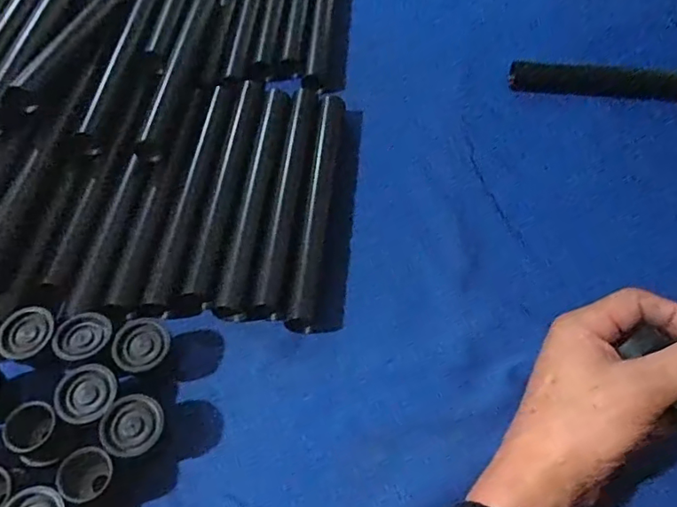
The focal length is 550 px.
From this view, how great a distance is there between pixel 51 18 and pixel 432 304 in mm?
416

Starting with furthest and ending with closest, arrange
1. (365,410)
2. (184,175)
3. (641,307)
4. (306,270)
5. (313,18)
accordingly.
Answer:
1. (313,18)
2. (184,175)
3. (306,270)
4. (365,410)
5. (641,307)

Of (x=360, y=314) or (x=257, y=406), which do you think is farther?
(x=360, y=314)

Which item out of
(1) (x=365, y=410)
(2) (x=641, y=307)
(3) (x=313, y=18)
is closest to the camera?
(2) (x=641, y=307)

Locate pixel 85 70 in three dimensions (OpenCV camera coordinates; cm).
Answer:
(-21.8, -15.8, 46.9)

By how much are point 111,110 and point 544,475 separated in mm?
422

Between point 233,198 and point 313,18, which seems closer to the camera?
point 233,198

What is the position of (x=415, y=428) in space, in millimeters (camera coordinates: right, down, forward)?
(49, 112, 349)

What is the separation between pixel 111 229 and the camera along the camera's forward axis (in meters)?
0.411

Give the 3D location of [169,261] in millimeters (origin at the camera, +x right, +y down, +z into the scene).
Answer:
(-122, 5, 395)

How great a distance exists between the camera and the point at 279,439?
1.132ft

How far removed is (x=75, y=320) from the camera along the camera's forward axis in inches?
13.85

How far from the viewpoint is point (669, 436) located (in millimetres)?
297

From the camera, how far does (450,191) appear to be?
0.455 meters

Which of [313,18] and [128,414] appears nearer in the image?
[128,414]

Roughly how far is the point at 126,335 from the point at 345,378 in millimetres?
145

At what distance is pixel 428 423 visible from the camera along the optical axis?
1.150ft

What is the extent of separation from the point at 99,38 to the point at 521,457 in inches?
18.80

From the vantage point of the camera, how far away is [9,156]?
0.419 m

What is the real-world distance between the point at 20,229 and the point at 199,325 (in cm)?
15.0

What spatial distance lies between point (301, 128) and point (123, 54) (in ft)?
0.578

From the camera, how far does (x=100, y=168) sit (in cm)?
44.0

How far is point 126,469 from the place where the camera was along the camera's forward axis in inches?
12.97
